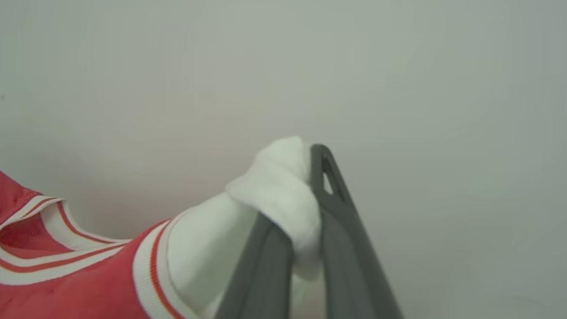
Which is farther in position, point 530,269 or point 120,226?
point 120,226

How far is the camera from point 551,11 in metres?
0.180

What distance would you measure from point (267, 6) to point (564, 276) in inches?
13.82

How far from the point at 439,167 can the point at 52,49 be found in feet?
1.177

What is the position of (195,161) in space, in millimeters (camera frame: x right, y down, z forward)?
(-84, 1, 303)

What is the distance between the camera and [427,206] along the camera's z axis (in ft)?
0.877

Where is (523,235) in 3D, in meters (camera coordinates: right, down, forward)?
(0.209, 0.067, 0.257)

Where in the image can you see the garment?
[24,292]

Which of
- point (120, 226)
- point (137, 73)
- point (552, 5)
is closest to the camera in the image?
point (552, 5)

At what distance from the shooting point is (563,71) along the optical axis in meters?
0.193

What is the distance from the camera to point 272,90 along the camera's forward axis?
252mm

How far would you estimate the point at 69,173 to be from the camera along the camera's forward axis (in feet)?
1.158

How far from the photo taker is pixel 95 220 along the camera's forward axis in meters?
0.378

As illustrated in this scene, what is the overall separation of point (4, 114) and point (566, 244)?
56.4 centimetres

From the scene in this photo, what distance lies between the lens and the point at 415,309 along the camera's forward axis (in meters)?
0.328

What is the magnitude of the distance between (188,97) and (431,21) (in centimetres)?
20.2

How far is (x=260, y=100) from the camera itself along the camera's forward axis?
25.8cm

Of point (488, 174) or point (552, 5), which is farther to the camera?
point (488, 174)
